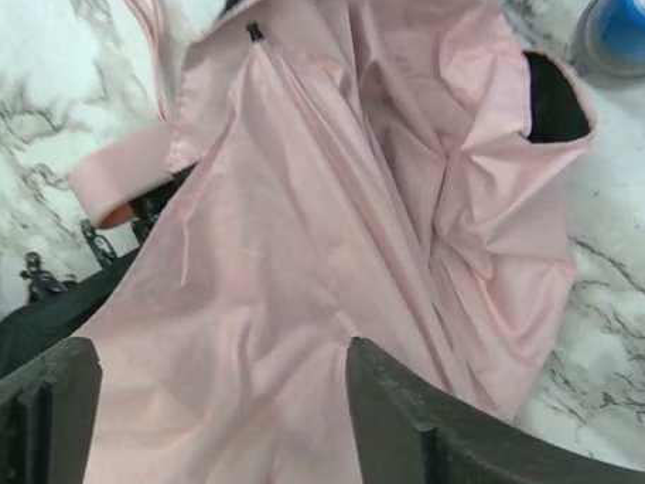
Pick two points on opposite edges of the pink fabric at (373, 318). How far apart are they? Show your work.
Real size ≈ 14.1 cm
Edges: (153, 233), (533, 381)
Size in the image = sqrt((533 - 153)^2 + (381 - 233)^2) = 408 px
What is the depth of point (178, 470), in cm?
19.3
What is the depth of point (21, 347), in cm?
23.2
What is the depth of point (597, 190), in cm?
21.5
